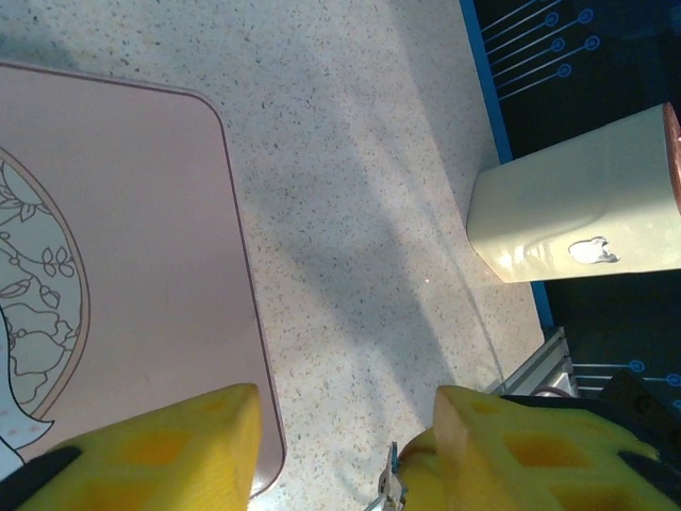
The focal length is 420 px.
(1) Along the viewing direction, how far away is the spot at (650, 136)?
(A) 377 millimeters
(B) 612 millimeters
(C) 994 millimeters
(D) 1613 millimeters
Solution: (A) 377 millimeters
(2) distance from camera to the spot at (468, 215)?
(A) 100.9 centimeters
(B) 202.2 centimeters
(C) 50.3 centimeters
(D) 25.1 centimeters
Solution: (C) 50.3 centimeters
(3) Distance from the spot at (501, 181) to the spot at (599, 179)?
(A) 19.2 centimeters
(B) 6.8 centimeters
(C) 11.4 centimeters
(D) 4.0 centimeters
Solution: (C) 11.4 centimeters
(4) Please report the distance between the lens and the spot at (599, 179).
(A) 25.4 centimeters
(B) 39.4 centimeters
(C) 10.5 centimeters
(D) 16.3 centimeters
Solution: (B) 39.4 centimeters
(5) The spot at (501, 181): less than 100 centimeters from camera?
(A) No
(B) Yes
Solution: (B) Yes
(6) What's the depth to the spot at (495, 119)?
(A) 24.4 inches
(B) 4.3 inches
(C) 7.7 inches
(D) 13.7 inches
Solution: (A) 24.4 inches
